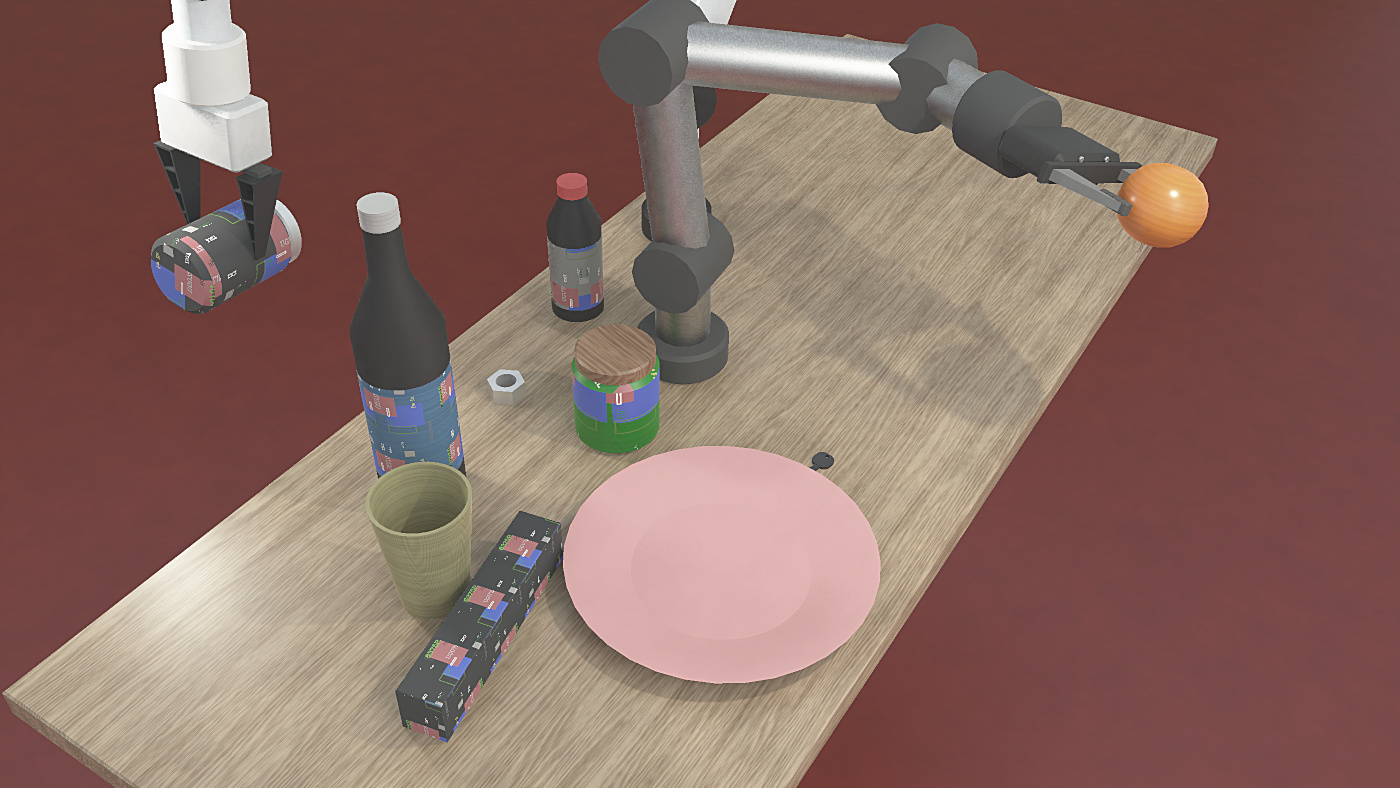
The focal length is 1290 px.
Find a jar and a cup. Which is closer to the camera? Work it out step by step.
Jar: pixel (220, 257), depth ≈ 119.3 cm
Cup: pixel (426, 556), depth ≈ 98.6 cm
Depths: 98.6 < 119.3
Answer: cup
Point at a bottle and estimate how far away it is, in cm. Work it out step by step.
Position in the image: (575, 252)
Edge pixels: (548, 249), (601, 245)
Apparent size = √((601 − 548)² + (249 − 245)²) = 53 px
Actual size ≈ 5.3 cm
Distance from the camera = focal length × actual size / apparent size = 1290 × 5.3 / 53 = 129.0 cm
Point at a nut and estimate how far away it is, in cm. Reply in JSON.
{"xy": [506, 387], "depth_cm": 124.2}
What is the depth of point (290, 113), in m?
2.98
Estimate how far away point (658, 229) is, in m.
1.19
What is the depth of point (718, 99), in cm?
306.9
